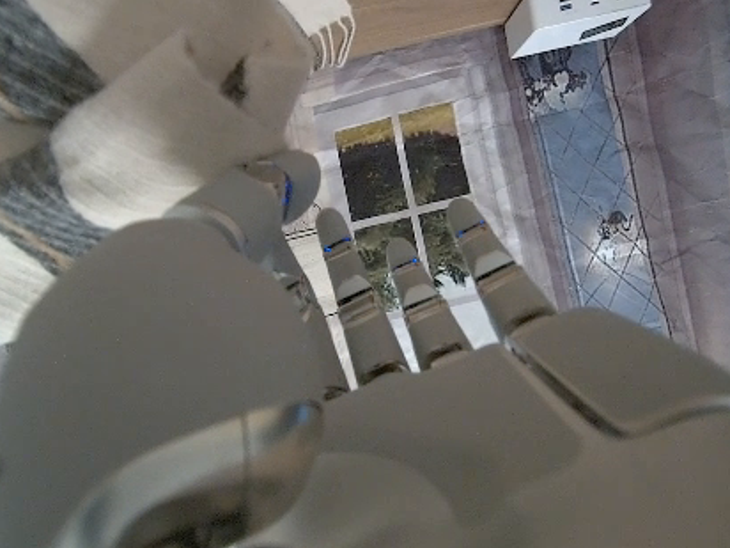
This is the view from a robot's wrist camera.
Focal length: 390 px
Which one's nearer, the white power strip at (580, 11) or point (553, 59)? The white power strip at (580, 11)
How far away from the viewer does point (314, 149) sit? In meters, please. 0.549 m
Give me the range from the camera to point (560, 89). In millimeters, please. 572 mm
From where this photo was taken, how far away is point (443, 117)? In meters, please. 0.555 m
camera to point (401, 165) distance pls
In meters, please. 0.551 m
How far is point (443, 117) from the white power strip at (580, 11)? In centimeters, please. 18.2 cm
